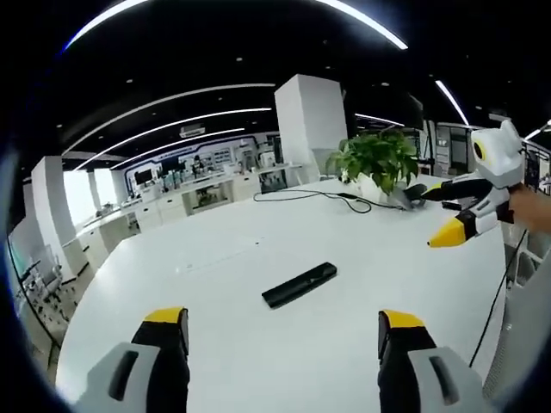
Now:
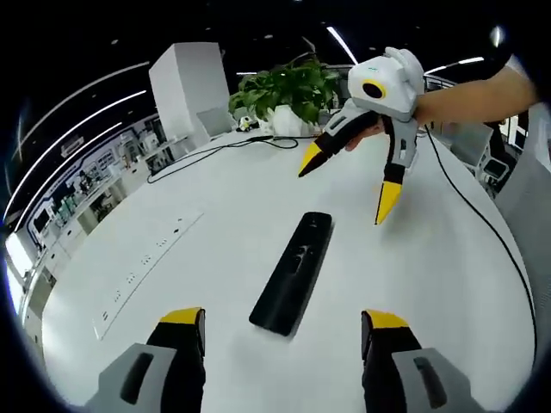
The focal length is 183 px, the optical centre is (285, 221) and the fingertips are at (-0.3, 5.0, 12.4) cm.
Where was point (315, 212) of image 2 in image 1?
[330, 263]
